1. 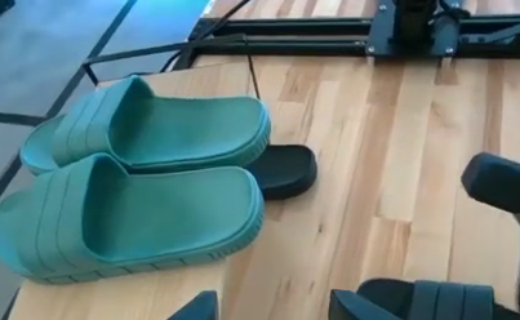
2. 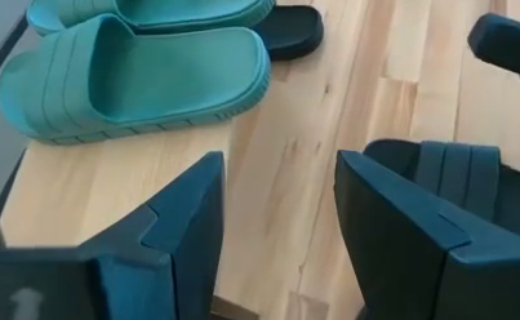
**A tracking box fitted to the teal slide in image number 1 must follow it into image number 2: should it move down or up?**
up

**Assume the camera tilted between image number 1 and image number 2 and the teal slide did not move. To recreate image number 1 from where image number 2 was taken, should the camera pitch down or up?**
up

